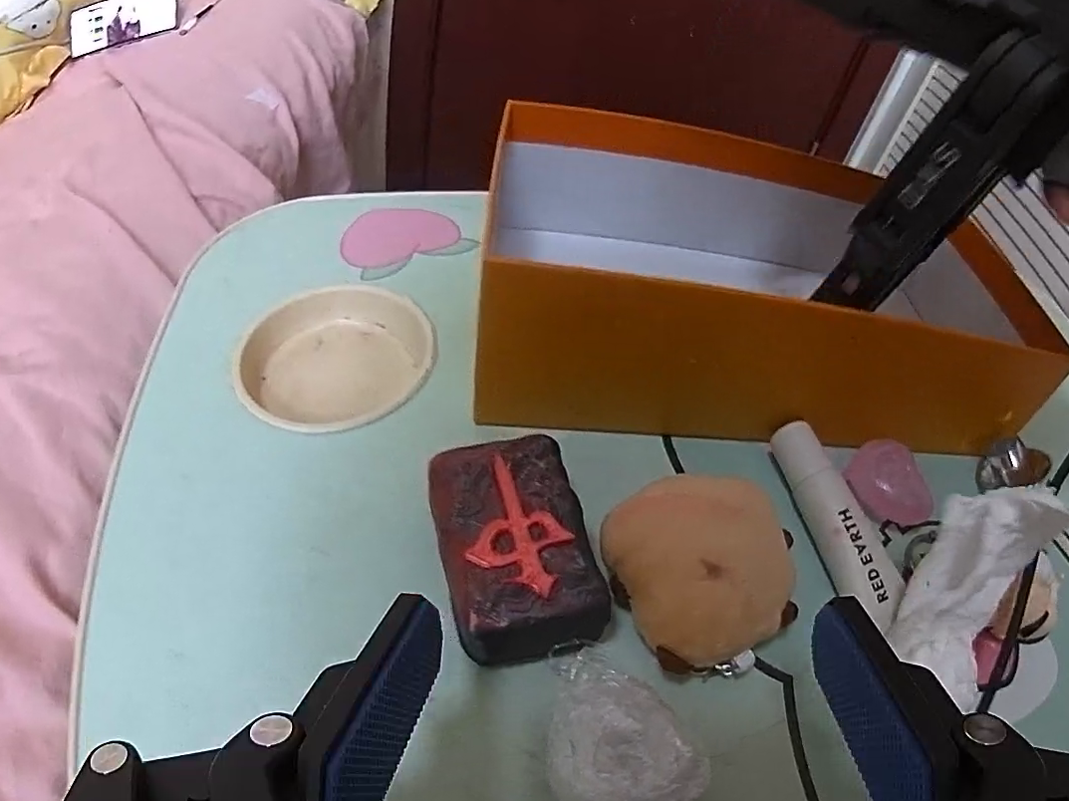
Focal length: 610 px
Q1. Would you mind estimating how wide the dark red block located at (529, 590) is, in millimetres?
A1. 36 millimetres

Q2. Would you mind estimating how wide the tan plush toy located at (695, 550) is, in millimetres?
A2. 49 millimetres

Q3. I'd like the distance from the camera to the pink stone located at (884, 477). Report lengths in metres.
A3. 0.213 metres

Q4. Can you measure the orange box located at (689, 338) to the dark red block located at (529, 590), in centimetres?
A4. 8.9 centimetres

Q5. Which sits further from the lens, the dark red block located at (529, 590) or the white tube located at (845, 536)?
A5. the white tube

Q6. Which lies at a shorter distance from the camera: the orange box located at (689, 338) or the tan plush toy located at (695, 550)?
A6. the tan plush toy

